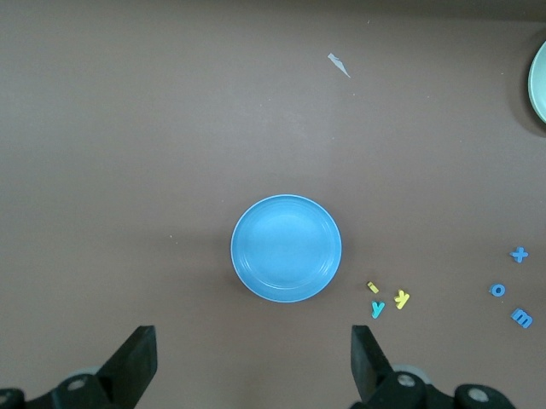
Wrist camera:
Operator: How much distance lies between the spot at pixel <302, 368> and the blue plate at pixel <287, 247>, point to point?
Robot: 244 millimetres
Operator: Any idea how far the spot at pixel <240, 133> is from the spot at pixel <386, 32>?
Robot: 313 millimetres
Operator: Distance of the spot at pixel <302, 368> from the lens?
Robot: 641 millimetres
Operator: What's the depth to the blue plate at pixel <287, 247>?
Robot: 610 millimetres
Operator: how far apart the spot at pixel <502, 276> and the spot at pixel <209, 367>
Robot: 593 millimetres
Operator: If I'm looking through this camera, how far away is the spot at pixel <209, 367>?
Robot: 637 millimetres
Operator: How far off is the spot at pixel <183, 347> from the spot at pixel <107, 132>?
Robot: 423 millimetres
